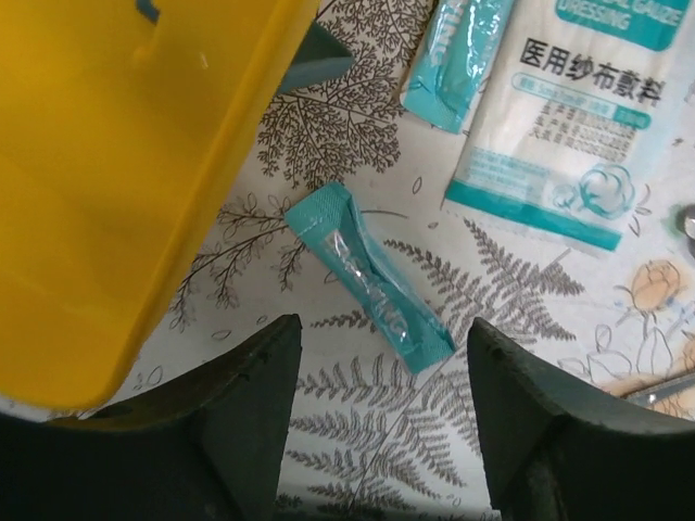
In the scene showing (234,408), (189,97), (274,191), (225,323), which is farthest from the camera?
(225,323)

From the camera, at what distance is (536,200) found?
0.489 ft

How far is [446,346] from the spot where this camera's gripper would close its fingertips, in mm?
31

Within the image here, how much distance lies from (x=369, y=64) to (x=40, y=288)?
10.6 cm

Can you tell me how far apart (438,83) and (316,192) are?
0.168 ft

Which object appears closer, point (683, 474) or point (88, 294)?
point (683, 474)

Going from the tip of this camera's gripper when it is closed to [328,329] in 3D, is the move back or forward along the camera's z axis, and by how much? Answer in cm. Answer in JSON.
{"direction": "forward", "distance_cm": 2.9}

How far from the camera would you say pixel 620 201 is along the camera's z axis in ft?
0.47

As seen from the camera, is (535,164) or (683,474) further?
(535,164)

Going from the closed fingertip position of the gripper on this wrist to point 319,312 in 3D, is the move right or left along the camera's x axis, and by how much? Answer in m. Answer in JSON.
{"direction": "left", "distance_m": 0.021}

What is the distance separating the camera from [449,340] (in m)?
0.16

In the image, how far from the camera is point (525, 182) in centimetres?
14.8

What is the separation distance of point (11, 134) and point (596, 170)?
0.494 ft

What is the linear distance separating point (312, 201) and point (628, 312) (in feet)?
0.39

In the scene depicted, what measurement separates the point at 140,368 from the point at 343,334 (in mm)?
85

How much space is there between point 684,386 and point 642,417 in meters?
0.13

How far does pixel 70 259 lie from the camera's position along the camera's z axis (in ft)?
0.33

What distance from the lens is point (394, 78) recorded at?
144mm

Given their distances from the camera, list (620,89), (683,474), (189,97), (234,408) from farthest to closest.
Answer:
(620,89), (234,408), (189,97), (683,474)

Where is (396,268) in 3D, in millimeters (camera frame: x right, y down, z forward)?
(18, 3, 164)

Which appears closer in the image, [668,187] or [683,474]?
[683,474]

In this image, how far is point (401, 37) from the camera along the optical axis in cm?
14.0

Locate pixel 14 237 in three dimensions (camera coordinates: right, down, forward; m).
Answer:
(-0.069, -0.005, 0.102)

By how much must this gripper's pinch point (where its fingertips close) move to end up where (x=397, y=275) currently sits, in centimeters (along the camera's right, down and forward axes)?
(0.7, -1.5, 1.4)

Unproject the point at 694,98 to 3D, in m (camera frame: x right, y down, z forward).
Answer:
(0.106, -0.050, 0.134)

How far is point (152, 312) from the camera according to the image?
3.27 inches

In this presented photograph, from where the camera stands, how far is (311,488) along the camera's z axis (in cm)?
20.6
